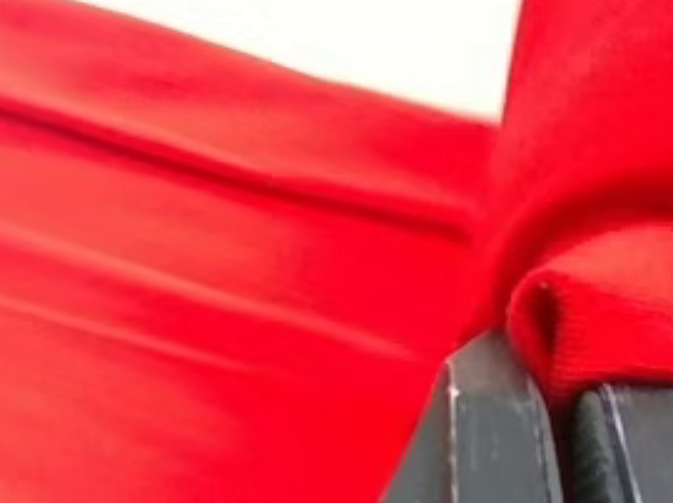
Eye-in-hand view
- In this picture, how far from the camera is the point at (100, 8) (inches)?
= 12.5
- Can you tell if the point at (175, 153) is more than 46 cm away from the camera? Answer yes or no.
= No
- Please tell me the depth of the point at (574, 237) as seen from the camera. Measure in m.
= 0.089
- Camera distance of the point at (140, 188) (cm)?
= 25.5
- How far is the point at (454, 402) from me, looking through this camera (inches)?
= 2.8
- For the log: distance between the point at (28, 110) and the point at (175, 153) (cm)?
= 4.3
